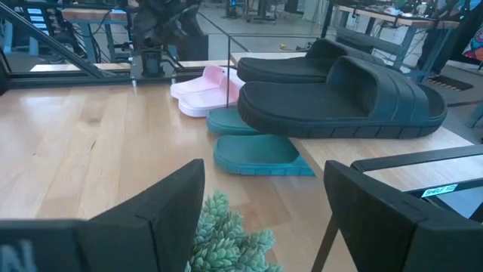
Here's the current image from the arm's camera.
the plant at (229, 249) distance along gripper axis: 0.033 metres
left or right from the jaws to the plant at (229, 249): left
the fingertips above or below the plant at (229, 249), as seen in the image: above
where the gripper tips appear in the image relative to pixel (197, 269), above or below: above
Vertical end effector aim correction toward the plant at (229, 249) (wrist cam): down
